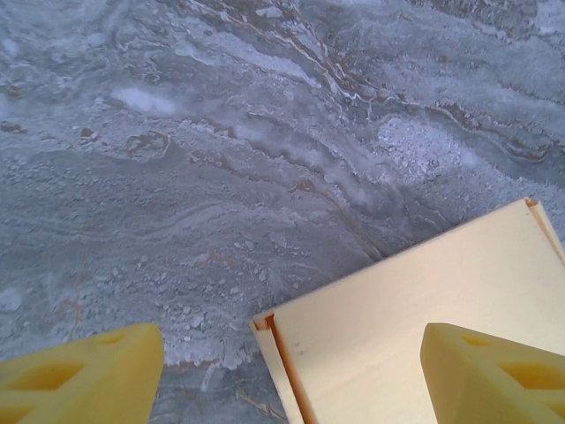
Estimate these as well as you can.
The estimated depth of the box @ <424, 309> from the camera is 14.8 cm.
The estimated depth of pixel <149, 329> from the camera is 8.6 cm.
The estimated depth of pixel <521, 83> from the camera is 25.0 cm.
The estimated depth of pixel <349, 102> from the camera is 21.4 cm.
